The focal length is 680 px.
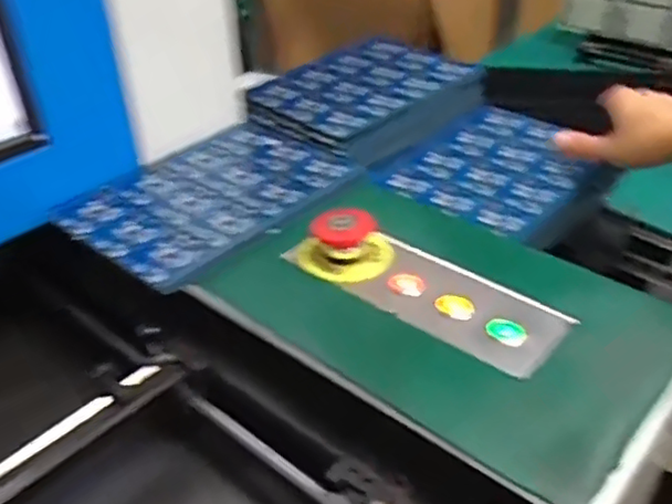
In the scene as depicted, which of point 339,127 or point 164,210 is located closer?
point 164,210

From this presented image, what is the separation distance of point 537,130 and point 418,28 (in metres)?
0.76

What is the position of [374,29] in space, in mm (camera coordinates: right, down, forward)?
(76, -442, 1347)

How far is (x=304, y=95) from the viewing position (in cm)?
62.8

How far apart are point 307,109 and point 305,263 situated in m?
0.21

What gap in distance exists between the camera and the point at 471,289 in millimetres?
420

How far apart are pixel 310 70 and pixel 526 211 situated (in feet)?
0.94

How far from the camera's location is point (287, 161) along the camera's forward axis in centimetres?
53.5

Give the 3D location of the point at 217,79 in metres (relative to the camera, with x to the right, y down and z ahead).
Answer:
(-0.103, -0.150, 0.589)

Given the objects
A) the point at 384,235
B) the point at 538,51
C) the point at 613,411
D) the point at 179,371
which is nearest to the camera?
the point at 613,411

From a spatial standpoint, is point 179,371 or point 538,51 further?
point 538,51

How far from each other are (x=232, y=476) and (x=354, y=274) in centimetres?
15.3

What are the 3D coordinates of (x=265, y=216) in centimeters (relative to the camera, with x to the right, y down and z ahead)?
(-4.9, -2.5, 47.4)

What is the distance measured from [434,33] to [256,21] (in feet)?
1.35

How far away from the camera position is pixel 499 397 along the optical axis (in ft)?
1.13

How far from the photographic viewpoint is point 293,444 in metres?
0.39

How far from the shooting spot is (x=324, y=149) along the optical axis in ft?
1.81

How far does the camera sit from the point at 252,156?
0.55 meters

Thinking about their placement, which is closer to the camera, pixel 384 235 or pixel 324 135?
pixel 384 235

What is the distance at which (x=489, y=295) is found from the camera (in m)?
0.41

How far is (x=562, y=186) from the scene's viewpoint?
0.54 metres

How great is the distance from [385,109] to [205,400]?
0.30m

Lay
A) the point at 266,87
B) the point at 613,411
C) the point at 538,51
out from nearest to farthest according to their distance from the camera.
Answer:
the point at 613,411, the point at 266,87, the point at 538,51
